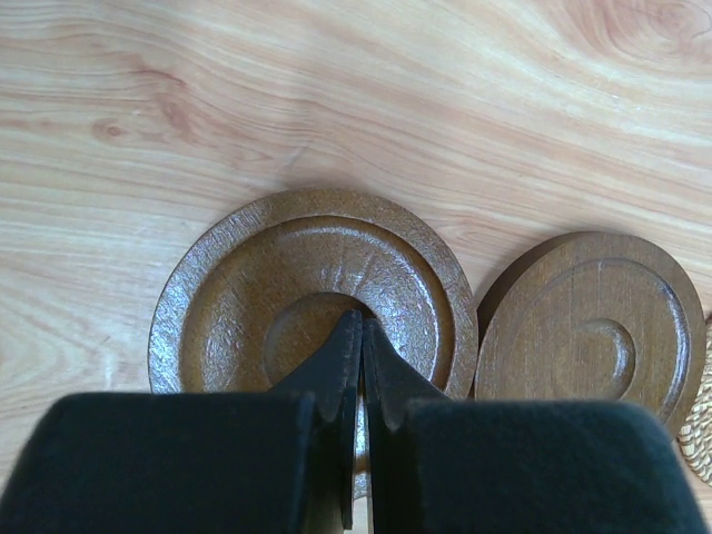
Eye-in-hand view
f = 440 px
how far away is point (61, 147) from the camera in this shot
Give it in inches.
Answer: The depth is 5.0 in.
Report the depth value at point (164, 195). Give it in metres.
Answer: The depth is 0.135 m.
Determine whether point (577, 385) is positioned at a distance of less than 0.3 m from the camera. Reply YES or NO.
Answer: YES
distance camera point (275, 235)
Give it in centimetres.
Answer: Close to 13.6 cm.
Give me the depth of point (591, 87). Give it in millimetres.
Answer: It's 166 mm away.
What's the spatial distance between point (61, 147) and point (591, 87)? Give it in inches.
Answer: ~7.3 in
